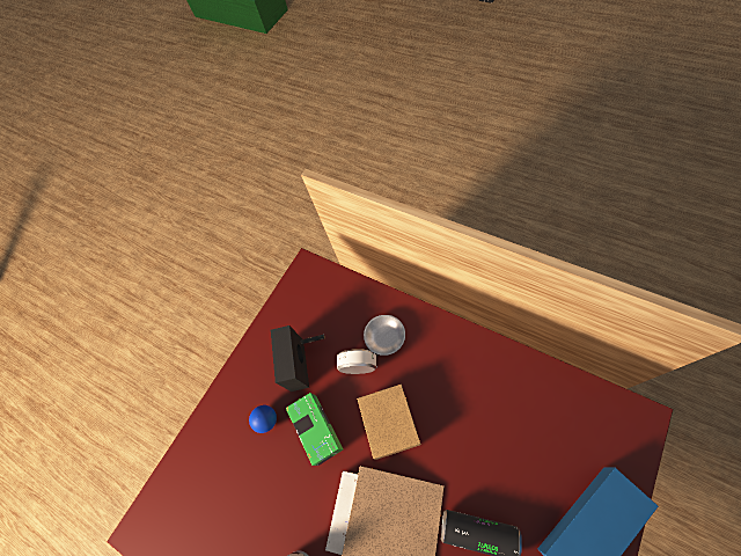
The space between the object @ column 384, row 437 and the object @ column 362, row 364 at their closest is 2.0 in.
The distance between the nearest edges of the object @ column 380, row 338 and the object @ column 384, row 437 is 3.0 in.
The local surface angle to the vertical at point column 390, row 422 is 90°.
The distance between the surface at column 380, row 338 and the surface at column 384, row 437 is 8.7 in.
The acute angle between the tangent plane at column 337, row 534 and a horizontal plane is 0°.
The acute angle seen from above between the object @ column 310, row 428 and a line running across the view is 60°.
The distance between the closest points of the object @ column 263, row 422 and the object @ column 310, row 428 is 1.2 in.
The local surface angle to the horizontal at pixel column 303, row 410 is 0°.
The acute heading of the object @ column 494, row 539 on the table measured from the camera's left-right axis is 12°.
